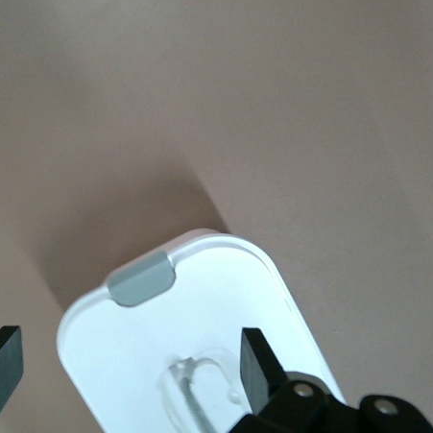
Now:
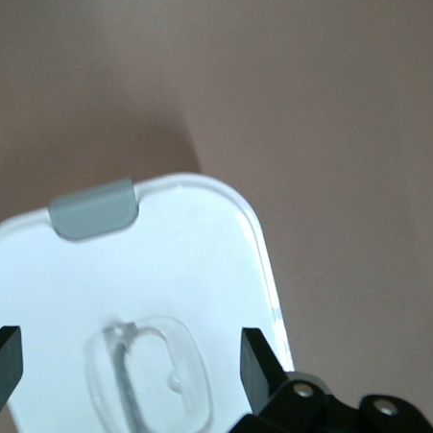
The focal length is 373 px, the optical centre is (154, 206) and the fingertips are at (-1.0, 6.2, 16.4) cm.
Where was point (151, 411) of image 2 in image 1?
[220, 422]
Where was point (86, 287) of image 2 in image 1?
[149, 338]
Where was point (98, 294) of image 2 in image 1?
[159, 341]
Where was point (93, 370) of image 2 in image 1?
[168, 399]
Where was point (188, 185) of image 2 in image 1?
[210, 245]
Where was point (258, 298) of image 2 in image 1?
[285, 319]
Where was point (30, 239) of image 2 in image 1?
[98, 312]
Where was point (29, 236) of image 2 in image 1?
[97, 310]
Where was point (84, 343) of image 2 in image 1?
[156, 381]
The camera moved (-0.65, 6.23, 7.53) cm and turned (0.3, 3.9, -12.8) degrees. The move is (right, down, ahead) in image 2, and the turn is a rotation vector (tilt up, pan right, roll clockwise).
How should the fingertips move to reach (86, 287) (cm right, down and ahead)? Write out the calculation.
In image 1: (149, 338)
Lens distortion: small
With the camera's turn undone = (149, 338) rotated by (-0.3, -3.9, 12.8) degrees = (94, 334)
Shift in y = 334 − 287 = 47 px
Pixels from centre = 334 − 206 = 128 px
Depth = (focal length × move down − pixels from centre × move ahead) ÷ shift = (373 × 6.23 − 128 × 7.53) ÷ 47 = (2323.79 − 963.84) ÷ 47 = 1359.95 ÷ 47 = 28.9 cm
Right of the camera = (x − centre x) × depth ÷ focal length = (86 − 154) × 28.9 ÷ 373 = -5.3 cm
Down from the camera = (y − centre y) × depth ÷ focal length = (287 − 206) × 28.9 ÷ 373 = 6.3 cm
Offset = (right, down, depth) − fingertips = (-5.3, 6.3, 28.9) − (-1.0, 6.2, 16.4) = (-4.3, 0.1, 12.5) cm
If I closed now, would that point be between the fingertips? no
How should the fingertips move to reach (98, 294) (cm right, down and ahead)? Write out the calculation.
In image 1: (159, 341)
Lens distortion: small
With the camera's turn undone = (159, 341) rotated by (-0.3, -3.9, 12.8) degrees = (103, 339)
Shift in y = 339 − 294 = 45 px
Pixels from centre = 339 − 206 = 133 px
Depth = (focal length × move down − pixels from centre × move ahead) ÷ shift = (373 × 6.23 − 133 × 7.53) ÷ 45 = (2323.79 − 1001.49) ÷ 45 = 1322.3 ÷ 45 = 29.4 cm
Right of the camera = (x − centre x) × depth ÷ focal length = (98 − 154) × 29.4 ÷ 373 = -4.4 cm
Down from the camera = (y − centre y) × depth ÷ focal length = (294 − 206) × 29.4 ÷ 373 = 6.9 cm
Offset = (right, down, depth) − fingertips = (-4.4, 6.9, 29.4) − (-1.0, 6.2, 16.4) = (-3.4, 0.7, 13.0) cm
If I closed now, would that point be between the fingertips? no
